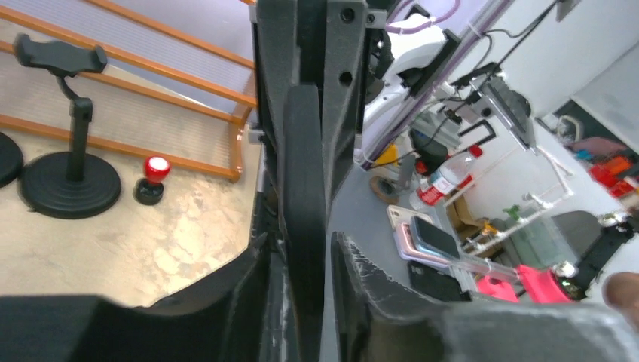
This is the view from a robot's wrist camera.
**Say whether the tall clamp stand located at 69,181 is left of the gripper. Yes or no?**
yes

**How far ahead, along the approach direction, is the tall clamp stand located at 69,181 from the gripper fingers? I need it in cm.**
~21.3 cm

